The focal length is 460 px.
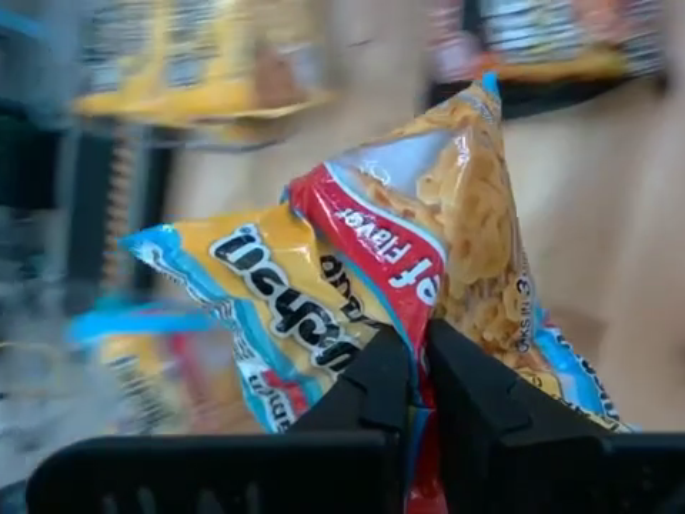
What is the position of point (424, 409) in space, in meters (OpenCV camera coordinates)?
(0.017, 0.031, 0.092)

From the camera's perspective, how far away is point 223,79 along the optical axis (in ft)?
0.966

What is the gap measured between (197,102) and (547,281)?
236 mm

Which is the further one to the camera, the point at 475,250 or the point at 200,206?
the point at 200,206

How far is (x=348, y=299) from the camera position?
0.360 ft

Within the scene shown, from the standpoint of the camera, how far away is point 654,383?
196mm

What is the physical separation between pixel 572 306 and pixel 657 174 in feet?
0.231

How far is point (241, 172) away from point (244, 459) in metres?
0.345

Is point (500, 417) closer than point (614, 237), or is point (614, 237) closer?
point (500, 417)

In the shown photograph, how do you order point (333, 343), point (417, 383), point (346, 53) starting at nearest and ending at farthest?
point (417, 383) → point (333, 343) → point (346, 53)

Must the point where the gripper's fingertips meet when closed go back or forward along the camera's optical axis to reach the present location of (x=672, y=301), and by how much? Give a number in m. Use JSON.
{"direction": "forward", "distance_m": 0.085}

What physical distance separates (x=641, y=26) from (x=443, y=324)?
0.563 ft

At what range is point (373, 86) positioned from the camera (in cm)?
28.9

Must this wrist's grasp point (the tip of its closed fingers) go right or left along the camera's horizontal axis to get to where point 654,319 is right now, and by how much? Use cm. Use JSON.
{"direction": "right", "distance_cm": 12.3}

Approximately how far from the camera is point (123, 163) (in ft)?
1.376

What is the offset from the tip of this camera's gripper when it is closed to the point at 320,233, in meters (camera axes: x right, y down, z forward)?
(-0.023, -0.026, 0.008)

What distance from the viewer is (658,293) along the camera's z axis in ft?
0.645

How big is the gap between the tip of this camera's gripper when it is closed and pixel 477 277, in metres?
0.023

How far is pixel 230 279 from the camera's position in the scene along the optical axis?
0.121 metres

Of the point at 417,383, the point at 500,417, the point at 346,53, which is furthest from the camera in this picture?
the point at 346,53

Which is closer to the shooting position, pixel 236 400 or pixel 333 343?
pixel 333 343

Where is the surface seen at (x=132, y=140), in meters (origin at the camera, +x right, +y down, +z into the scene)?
(-0.184, -0.102, 0.417)

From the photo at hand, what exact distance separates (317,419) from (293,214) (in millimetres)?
69

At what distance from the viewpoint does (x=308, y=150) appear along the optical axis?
32.2 centimetres

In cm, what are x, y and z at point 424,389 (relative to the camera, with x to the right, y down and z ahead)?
(1.6, 2.6, 9.1)

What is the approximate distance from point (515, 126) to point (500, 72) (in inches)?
1.45

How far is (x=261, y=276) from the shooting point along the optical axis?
0.118 metres
